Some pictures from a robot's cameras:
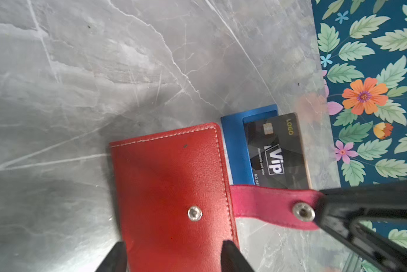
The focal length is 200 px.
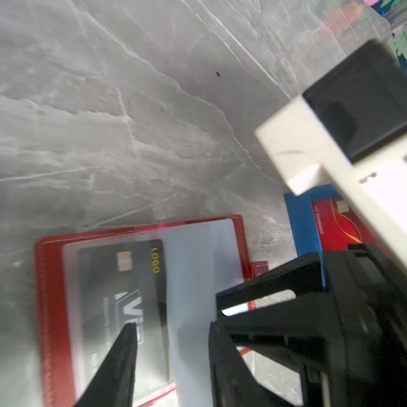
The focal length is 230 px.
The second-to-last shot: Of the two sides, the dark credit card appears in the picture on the right.
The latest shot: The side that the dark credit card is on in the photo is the left.
